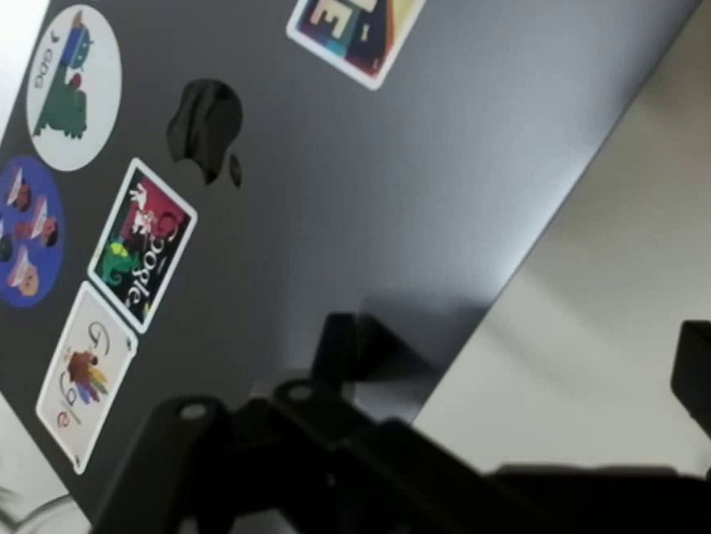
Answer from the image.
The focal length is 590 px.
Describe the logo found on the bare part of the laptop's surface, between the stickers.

It is a glossy black apple shape with a bite taken out and a separate leaf.

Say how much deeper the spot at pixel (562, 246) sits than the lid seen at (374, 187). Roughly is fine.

about 177 mm

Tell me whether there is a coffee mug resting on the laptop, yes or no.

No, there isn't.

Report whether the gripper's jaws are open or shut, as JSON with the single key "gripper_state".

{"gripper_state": "open"}

